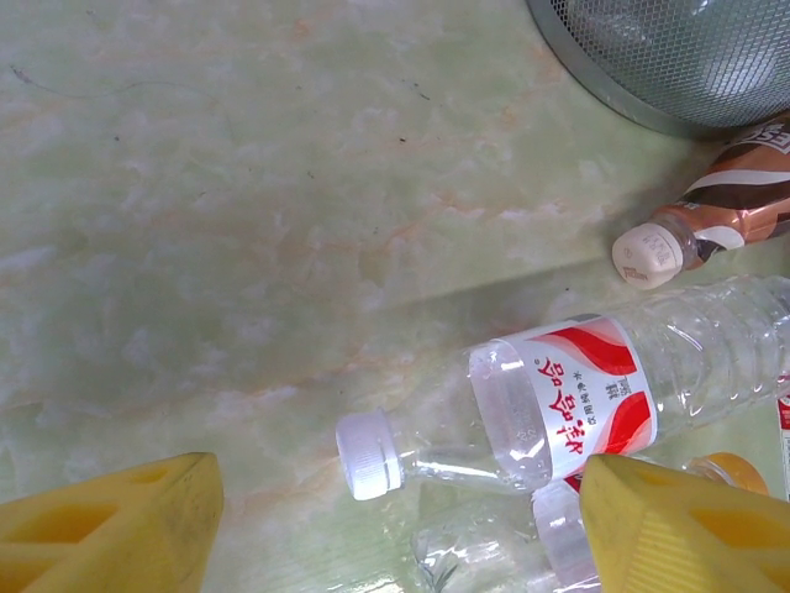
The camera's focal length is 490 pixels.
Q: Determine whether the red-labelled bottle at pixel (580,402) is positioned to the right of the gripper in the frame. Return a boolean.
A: true
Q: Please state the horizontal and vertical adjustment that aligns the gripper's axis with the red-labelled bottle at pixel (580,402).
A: 6.7 cm to the right; 5.1 cm down
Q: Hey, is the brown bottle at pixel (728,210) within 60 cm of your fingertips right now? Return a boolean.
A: true
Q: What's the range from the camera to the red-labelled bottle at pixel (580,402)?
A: 18.2 cm
